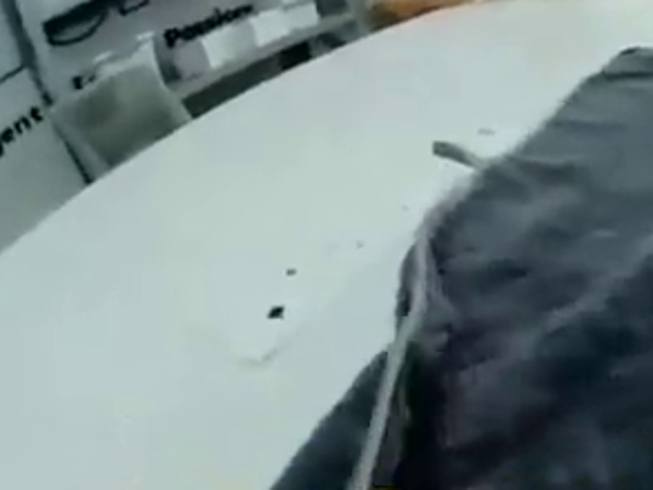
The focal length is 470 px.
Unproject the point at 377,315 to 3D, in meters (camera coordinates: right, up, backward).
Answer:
(0.024, -0.033, -0.218)

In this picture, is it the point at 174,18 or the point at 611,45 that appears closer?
the point at 611,45

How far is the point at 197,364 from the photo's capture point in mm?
234

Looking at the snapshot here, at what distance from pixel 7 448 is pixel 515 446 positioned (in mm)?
291

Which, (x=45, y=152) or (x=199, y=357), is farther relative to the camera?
(x=45, y=152)

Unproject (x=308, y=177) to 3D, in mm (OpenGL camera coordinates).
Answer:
(-15, 55, -379)

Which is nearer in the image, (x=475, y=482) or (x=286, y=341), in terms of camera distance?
(x=475, y=482)

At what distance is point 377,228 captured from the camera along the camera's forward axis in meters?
0.28

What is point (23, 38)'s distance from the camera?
174.6cm

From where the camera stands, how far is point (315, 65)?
81.2 cm

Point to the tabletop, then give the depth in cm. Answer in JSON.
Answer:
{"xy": [119, 350], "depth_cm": 26.9}

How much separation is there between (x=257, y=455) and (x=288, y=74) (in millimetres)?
760

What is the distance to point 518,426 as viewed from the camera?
0.13 m

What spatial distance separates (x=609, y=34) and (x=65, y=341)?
718 millimetres

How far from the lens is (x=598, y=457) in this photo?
0.11 m

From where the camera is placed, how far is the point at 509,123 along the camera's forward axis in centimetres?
34.9

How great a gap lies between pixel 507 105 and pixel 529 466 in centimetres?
33.8

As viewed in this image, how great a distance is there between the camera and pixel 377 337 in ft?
0.68
